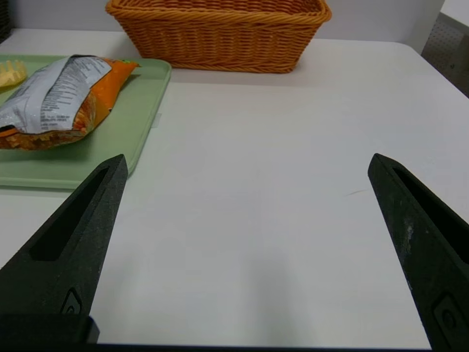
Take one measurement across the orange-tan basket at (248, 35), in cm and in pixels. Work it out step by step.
True size ≈ 24.5 cm
Opposite edges: (129, 36), (312, 36)
Size in the image = 312 - 129 = 183 px
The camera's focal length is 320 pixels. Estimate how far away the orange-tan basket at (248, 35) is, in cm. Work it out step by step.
Distance = focal length × true size / size in the image = 320 × 24.5 / 183 = 42.8 cm
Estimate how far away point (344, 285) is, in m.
0.212
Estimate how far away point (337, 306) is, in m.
0.201
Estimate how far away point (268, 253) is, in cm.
23.0
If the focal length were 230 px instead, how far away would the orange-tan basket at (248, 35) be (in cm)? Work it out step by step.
Distance = focal length × true size / size in the image = 230 × 24.5 / 183 = 30.8 cm
